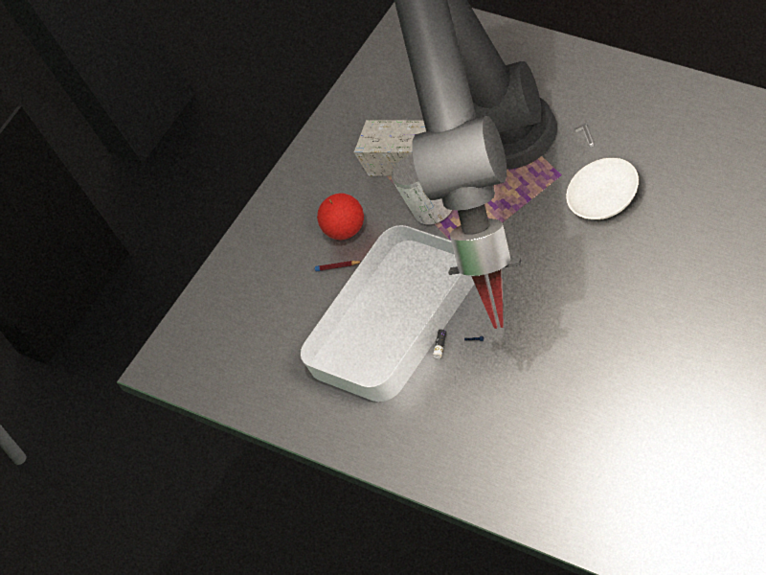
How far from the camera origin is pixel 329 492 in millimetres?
6298

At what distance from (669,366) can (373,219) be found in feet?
2.25

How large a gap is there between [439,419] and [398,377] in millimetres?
107

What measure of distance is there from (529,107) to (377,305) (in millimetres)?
417

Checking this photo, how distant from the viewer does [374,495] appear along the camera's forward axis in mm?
6249

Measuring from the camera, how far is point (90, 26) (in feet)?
22.34

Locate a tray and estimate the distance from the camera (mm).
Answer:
(387,314), 5442 mm

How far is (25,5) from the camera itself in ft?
21.91

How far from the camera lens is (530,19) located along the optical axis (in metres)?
6.85

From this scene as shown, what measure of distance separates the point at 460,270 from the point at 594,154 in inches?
18.69

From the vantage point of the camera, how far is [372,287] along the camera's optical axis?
5490 mm

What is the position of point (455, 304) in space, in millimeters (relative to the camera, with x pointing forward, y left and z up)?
(5387, -119, -28)

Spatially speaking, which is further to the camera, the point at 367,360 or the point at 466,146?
the point at 367,360

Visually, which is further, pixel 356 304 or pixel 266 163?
pixel 266 163

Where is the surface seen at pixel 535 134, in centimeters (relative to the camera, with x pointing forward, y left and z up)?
(551.0, -25.8, 25.8)

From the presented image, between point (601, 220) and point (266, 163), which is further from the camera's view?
point (266, 163)

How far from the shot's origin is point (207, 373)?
5525 mm

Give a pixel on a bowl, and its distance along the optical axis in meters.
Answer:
(602, 188), 5.423 meters

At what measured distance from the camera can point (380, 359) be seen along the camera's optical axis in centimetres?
538.8
